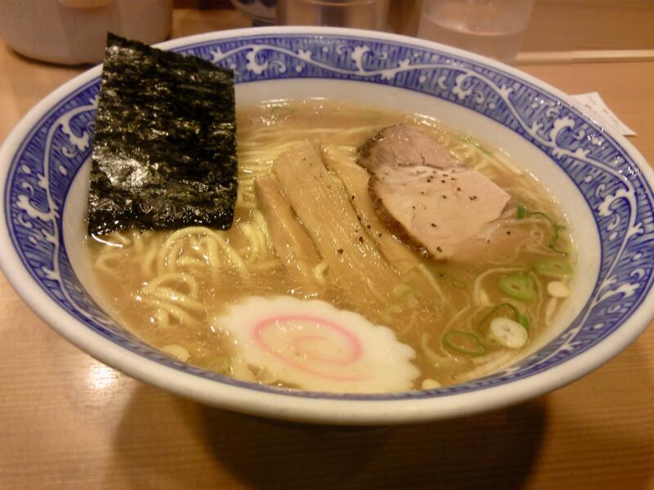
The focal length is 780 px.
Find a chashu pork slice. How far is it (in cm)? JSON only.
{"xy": [429, 192], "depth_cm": 26.8}
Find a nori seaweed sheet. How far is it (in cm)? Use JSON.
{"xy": [162, 141], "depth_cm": 25.4}
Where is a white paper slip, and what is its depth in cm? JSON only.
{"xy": [602, 113], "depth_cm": 35.8}
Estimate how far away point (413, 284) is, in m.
0.242
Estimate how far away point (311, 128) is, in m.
0.305
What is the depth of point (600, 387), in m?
0.238
